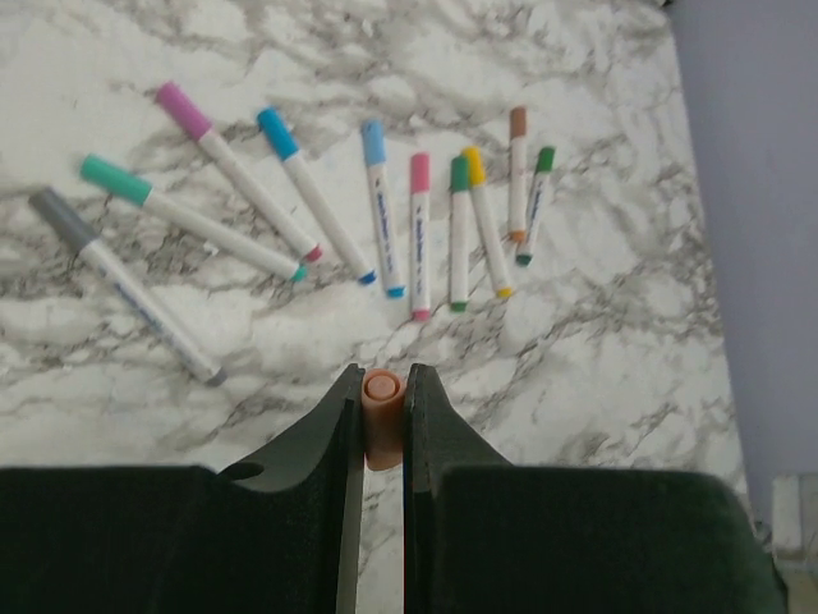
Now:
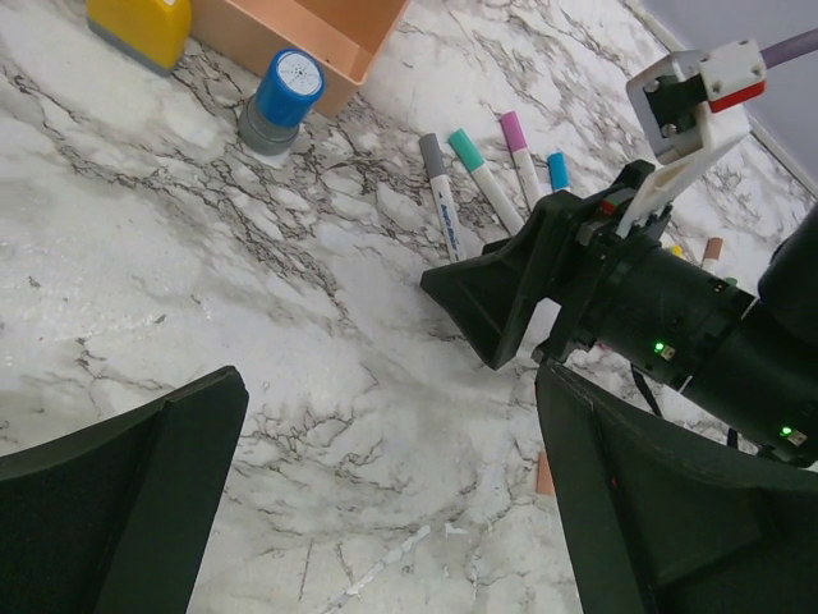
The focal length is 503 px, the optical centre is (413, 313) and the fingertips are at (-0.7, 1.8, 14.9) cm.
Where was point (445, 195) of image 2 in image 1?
[109, 269]
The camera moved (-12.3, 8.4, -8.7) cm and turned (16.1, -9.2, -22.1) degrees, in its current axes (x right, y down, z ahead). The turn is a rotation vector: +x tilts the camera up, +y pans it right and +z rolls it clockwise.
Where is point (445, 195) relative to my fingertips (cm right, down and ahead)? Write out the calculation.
Same point in image 1: (109, 269)
Lens distortion: small
With the camera's turn undone = (109, 269) rotated by (-16.1, 9.2, 22.1) degrees = (221, 318)
Parallax in x = 221 - 445 = -224 px
Pixels from centre = 221 - 413 = -192 px
Depth = (focal length · move right - pixels from centre · move ahead) / parallax = (503 · (-12.3) - (-192) · (-8.7)) / (-224) = (-6186.9 - 1670.4) / (-224) = -7857.3 / (-224) = 35.1 cm
Right of the camera = (x - centre x) · depth / focal length = (445 - 413) · 35.1 / 503 = 2.2 cm
Down from the camera = (y - centre y) · depth / focal length = (195 - 313) · 35.1 / 503 = -8.2 cm
From the fingertips = (right, down, depth) - fingertips = (2.2, -8.2, 35.1) - (-0.7, 1.8, 14.9) = (2.9, -10.0, 20.2) cm
If I closed now, would that point be between the fingertips? no
